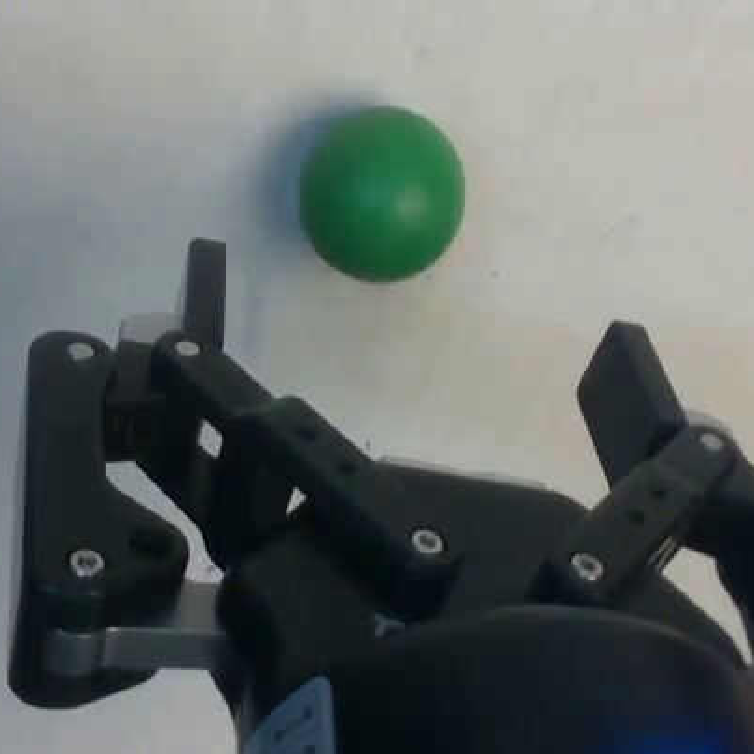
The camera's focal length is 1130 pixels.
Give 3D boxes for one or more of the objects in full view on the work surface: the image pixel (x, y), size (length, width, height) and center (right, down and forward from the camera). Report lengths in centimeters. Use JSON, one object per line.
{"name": "green ball", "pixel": [383, 191], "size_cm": [4.0, 3.8, 4.2], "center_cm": [-0.1, -5.3, 30.6]}

